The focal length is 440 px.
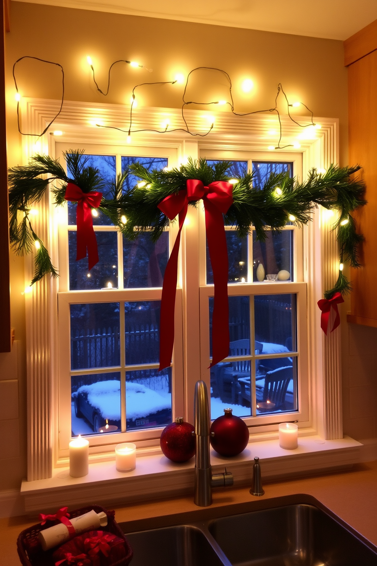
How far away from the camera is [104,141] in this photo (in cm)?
173

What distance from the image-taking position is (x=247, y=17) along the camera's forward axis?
67.6 inches

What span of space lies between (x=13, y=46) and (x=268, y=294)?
1.36 metres

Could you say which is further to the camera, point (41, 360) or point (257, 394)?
point (257, 394)

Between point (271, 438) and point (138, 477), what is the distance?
60cm

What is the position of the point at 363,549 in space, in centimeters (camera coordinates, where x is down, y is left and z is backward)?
(80, -53, -134)

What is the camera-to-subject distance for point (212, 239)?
155cm

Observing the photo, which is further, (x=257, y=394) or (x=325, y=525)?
(x=257, y=394)

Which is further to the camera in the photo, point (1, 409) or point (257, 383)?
point (257, 383)

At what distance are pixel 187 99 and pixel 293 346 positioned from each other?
1.13m

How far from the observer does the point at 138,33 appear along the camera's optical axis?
168 centimetres

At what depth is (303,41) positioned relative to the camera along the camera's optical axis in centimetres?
186

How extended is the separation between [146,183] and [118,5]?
25.9 inches

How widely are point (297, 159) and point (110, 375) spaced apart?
4.01 feet

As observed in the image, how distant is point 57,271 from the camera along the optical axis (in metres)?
1.69

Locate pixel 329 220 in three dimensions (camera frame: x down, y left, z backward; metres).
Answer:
(-0.26, -0.59, -1.87)

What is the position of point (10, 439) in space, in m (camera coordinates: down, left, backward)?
(0.55, 0.63, -1.57)

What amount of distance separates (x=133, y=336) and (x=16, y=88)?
39.5 inches

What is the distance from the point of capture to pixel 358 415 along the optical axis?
6.39 ft

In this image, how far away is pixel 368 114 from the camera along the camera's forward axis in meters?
1.79

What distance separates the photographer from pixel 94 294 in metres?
1.72
